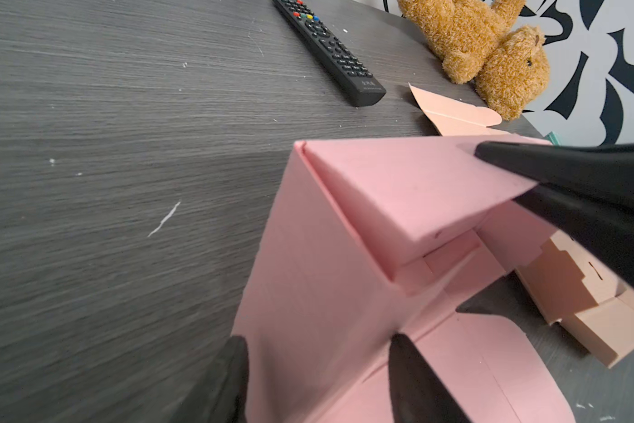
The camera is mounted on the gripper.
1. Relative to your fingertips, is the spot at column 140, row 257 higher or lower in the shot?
Higher.
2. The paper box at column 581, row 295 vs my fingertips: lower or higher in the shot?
Higher.
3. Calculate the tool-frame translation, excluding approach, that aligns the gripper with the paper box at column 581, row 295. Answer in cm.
Right 18.0 centimeters, down 6.9 centimeters.
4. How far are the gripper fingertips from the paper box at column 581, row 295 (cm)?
~21.2 centimeters.
